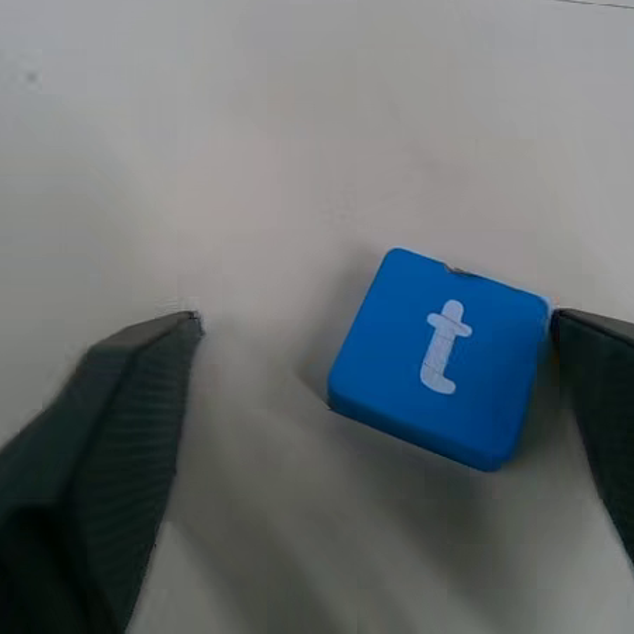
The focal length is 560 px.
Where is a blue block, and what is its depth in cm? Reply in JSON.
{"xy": [436, 363], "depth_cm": 9.1}
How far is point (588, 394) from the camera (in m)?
0.089
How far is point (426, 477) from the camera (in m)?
0.093
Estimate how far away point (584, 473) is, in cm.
9.5
